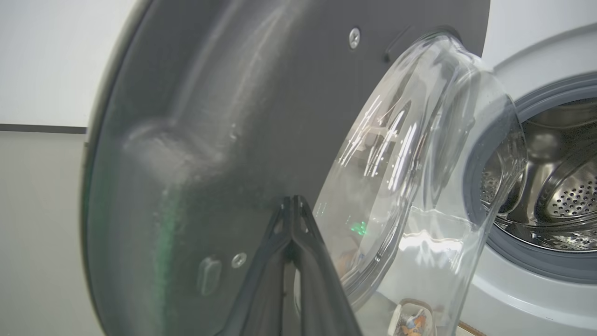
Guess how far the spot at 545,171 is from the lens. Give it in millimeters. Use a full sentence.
The camera sees the spot at 545,171 at a depth of 535 millimeters.

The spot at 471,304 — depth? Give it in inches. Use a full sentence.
In this image, the depth of the spot at 471,304 is roughly 17.1 inches.

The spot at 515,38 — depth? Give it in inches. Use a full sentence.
Relative to the camera, the spot at 515,38 sits at a depth of 11.5 inches.

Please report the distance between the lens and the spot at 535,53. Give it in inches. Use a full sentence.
The range from the camera to the spot at 535,53 is 10.9 inches.

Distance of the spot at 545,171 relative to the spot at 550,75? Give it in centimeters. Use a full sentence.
The 3D distance between the spot at 550,75 and the spot at 545,171 comes to 40.0 centimeters.

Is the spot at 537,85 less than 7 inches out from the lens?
no

